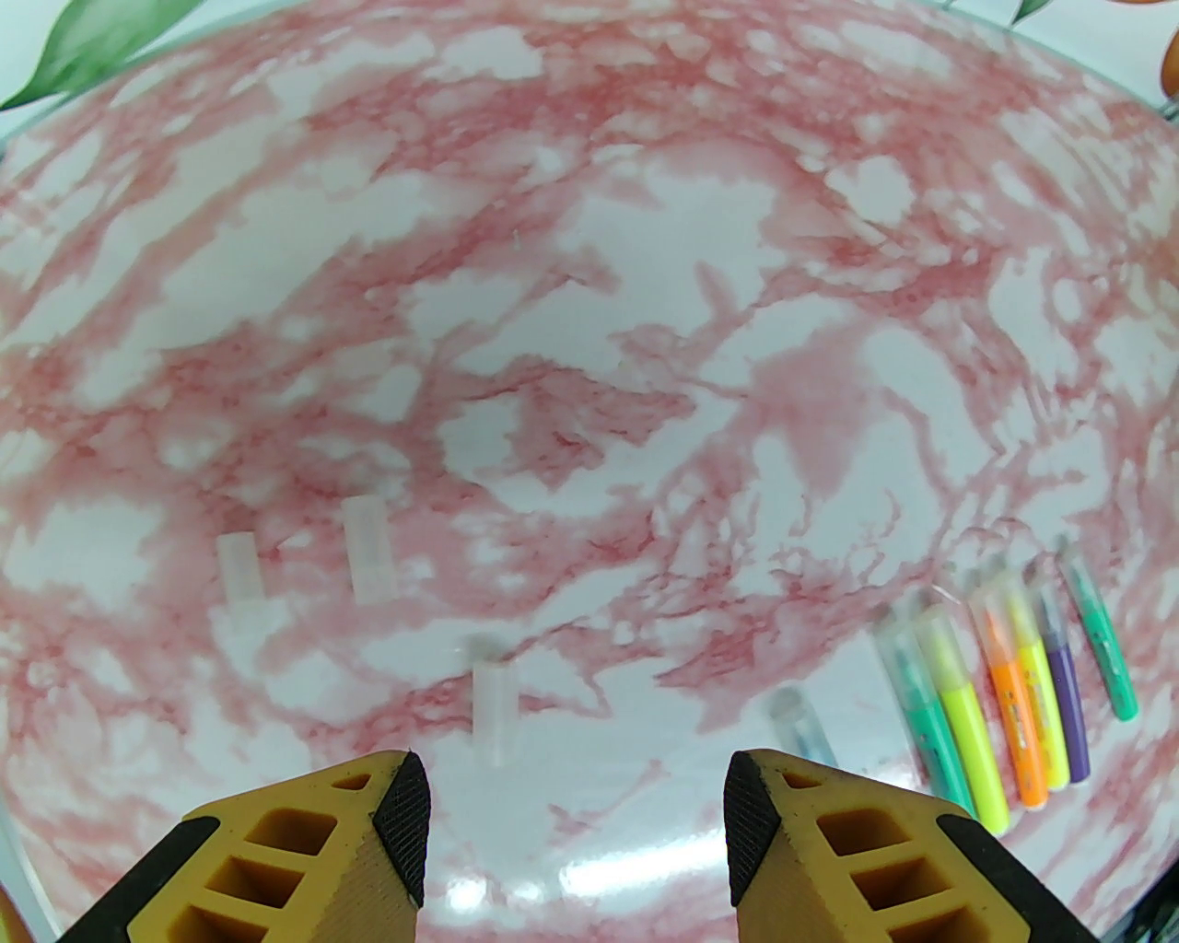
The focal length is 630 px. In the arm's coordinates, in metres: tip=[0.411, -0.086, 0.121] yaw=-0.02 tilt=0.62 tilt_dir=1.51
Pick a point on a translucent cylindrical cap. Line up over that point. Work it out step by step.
Translucent cylindrical cap: pixel (935, 626)
Going straight down, the gripper lands at: (533, 658)
Gap right in the image ≈ 0.160 m
Gap up in the image ≈ 0.001 m
Image right, in the arm's axes = (cos(yaw), sin(yaw)) = (cos(-0.02), sin(-0.02)) = (1.000, -0.020)
Image up, in the arm's axes = (-sin(yaw), cos(yaw)) = (0.020, 1.000)
Move = gap right × image right + gap up × image up = 0.160 × (1.000, -0.020) + 0.001 × (0.020, 1.000) = (0.160, -0.002) m
Target = tip + move = (0.411, -0.086) + (0.160, -0.002) = (0.571, -0.088) m
Length of the move = √(0.160² + (-0.002)²) = 0.160 m
Lined up before the move (within 0.02 m)? 0.160 ≥ 0.02, so no
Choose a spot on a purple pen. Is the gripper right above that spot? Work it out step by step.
Purple pen: pixel (1054, 634)
Going straight down, the gripper lands at: (533, 658)
Gap right in the image ≈ 0.234 m
Gap up in the image ≈ -0.011 m, ignoring height (the point only appears above the landing spot because of the viewpoint)
Image right, in the arm's axes = (cos(yaw), sin(yaw)) = (cos(-0.02), sin(-0.02)) = (1.000, -0.020)
Image up, in the arm's axes = (-sin(yaw), cos(yaw)) = (0.020, 1.000)
Move = gap right × image right + gap up × image up = 0.234 × (1.000, -0.020) + (-0.011) × (0.020, 1.000) = (0.234, -0.016) m
Target = tip + move = (0.411, -0.086) + (0.234, -0.016) = (0.645, -0.102) m
Length of the move = √(0.234² + (-0.016)²) = 0.235 m
Lined up (within 0.02 m)? 0.235 ≥ 0.02, so no
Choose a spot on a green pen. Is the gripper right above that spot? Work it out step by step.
Green pen: pixel (1082, 575)
Going straight down, the gripper lands at: (533, 658)
Gap right in the image ≈ 0.273 m
Gap up in the image ≈ 0.013 m
Image right, in the arm's axes = (cos(yaw), sin(yaw)) = (cos(-0.02), sin(-0.02)) = (1.000, -0.020)
Image up, in the arm's axes = (-sin(yaw), cos(yaw)) = (0.020, 1.000)
Move = gap right × image right + gap up × image up = 0.273 × (1.000, -0.020) + 0.013 × (0.020, 1.000) = (0.273, 0.008) m
Target = tip + move = (0.411, -0.086) + (0.273, 0.008) = (0.684, -0.078) m
Length of the move = √(0.273² + 0.008²) = 0.273 m
Lined up (within 0.02 m)? 0.273 ≥ 0.02, so no
